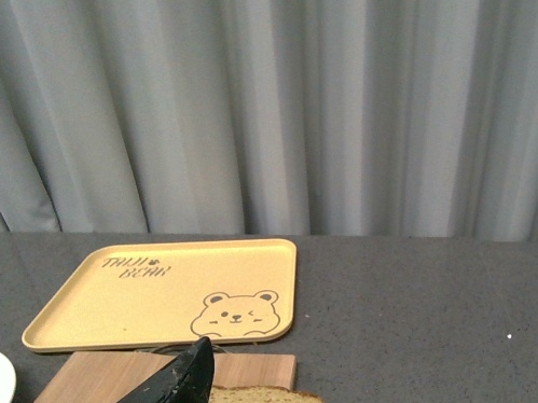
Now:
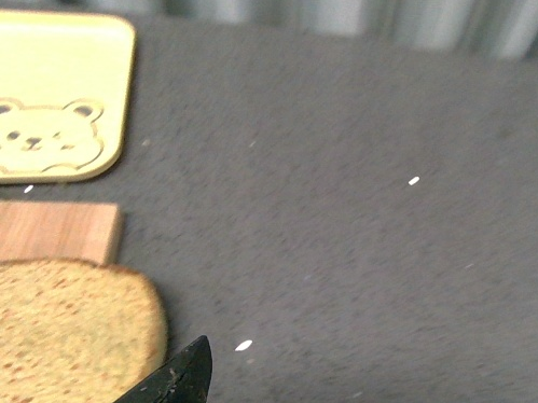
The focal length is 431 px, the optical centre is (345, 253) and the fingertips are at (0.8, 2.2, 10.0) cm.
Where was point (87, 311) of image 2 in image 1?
out of view
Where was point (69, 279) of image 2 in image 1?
[273, 399]
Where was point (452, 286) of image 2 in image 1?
out of view
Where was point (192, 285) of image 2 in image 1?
out of view
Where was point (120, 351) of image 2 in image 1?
out of view
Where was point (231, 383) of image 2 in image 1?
out of view
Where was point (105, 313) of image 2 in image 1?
out of view
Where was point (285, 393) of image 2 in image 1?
out of view
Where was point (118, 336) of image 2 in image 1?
out of view
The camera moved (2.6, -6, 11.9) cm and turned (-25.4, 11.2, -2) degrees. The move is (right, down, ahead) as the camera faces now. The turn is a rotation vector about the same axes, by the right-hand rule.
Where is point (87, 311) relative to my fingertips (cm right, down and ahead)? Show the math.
Match in image 1: out of view, so can't triangulate
Depth: about 24.8 cm
Right of the camera: about -15.0 cm
Down from the camera: about 3.4 cm
Offset = (right, down, depth) - fingertips = (-15.0, 3.4, 24.8) - (0.8, 2.2, 10.0) = (-15.8, 1.2, 14.8) cm
Would closing now pinch that exact spot? no
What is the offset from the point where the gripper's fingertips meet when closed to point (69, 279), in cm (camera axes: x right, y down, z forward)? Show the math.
Match in image 1: (273, 399)
Lens distortion: small
With the camera's turn undone = (273, 399) rotated by (25.4, -11.2, 2) degrees = (185, 200)
Disparity in x = 185 - 69 = 116 px
Pixels from centre = 185 - 345 = -160 px
Depth = (focal length * move right - pixels from centre * move ahead) / disparity = (431 * 2.6 - (-160) * 11.9) / 116 = (1120.6 - (-1904)) / 116 = 3024.6 / 116 = 26.1 cm
Right of the camera: about -17.0 cm
Down from the camera: about 1.6 cm
Offset = (right, down, depth) - fingertips = (-17.0, 1.6, 26.1) - (0.8, 2.2, 10.0) = (-17.8, -0.6, 16.1) cm
Would closing now pinch that exact spot? no
